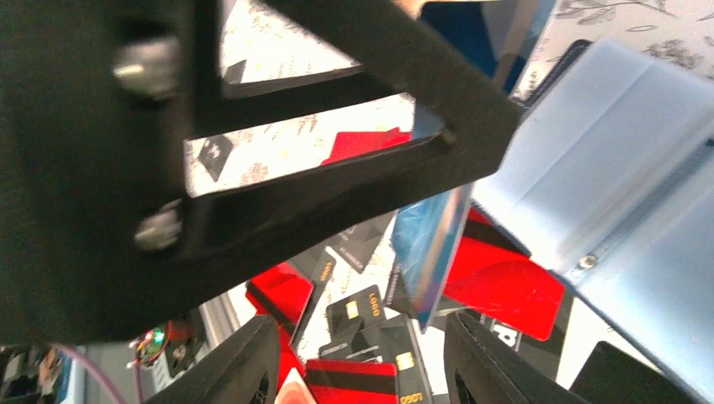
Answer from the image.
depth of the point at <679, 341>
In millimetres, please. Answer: 133
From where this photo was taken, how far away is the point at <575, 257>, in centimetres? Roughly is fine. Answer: 16
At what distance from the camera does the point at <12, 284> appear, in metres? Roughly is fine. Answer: 0.04
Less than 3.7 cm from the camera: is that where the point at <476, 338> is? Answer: no
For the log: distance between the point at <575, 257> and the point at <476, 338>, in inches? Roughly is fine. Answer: 5
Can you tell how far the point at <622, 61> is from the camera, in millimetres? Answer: 158
